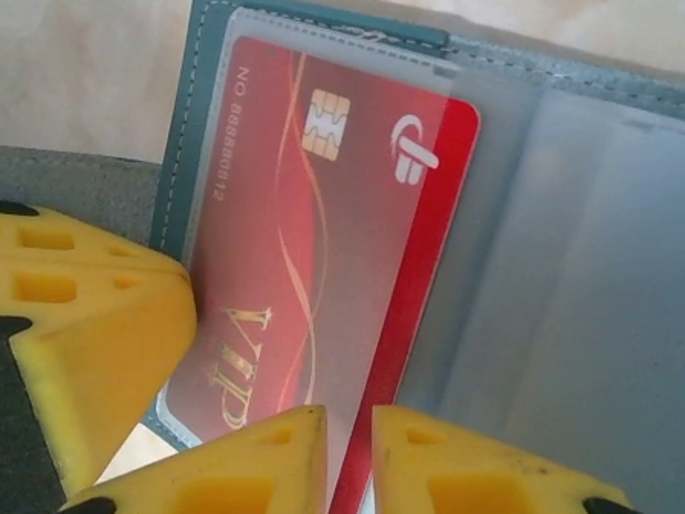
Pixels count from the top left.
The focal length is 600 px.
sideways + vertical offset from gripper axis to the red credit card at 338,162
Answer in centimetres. 0.2 centimetres left / 3.4 centimetres up
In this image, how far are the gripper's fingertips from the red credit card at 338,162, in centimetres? 4.4 centimetres
